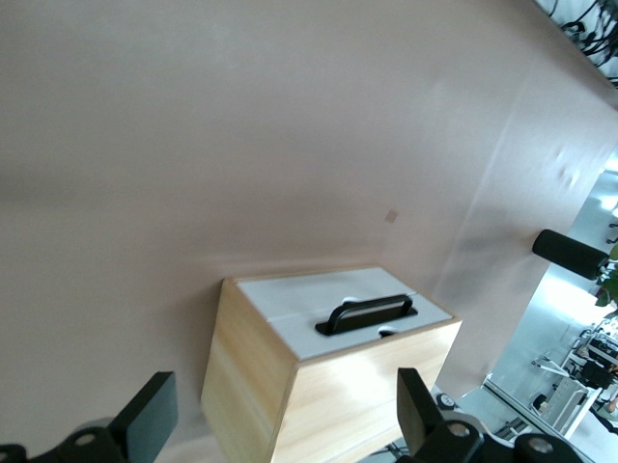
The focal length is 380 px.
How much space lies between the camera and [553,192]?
118.1 centimetres

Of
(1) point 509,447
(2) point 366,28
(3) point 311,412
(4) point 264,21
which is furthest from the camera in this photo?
(2) point 366,28

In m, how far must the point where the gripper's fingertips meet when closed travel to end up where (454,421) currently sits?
0.074

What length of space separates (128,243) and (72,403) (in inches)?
9.78

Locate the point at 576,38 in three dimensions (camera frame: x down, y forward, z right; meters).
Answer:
(-0.452, 0.849, 0.605)

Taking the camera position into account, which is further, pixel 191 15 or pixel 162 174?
pixel 162 174

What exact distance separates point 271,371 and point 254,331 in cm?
5.9

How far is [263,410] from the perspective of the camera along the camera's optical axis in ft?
1.589

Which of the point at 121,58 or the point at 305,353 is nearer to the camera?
the point at 121,58

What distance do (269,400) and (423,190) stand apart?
509 millimetres

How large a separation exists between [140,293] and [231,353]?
156mm

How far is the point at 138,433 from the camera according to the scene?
118mm

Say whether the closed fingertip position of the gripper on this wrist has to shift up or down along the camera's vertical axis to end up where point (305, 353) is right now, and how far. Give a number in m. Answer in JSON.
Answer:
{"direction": "down", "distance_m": 0.080}

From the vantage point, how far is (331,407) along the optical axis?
503mm

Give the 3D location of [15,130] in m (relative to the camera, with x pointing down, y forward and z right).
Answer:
(-0.100, 0.352, -0.281)

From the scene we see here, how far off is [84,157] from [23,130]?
0.181 feet

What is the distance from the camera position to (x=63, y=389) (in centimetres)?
49.3

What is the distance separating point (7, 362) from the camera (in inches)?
17.21

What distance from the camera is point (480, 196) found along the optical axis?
3.004 feet

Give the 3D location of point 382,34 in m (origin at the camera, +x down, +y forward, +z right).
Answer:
(-0.296, 0.546, 0.104)

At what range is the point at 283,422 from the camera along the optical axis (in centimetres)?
45.5

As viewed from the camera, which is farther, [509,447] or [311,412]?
[311,412]

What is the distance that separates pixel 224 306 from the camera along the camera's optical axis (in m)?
0.567

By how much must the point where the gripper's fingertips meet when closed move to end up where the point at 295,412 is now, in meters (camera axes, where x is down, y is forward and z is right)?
(0.157, 0.297, -0.010)

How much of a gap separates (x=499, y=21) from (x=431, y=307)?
0.538 m

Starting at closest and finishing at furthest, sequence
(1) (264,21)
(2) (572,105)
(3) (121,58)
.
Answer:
(3) (121,58) → (1) (264,21) → (2) (572,105)

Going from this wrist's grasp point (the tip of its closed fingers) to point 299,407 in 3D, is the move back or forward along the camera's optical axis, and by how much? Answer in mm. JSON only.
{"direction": "forward", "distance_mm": 296}
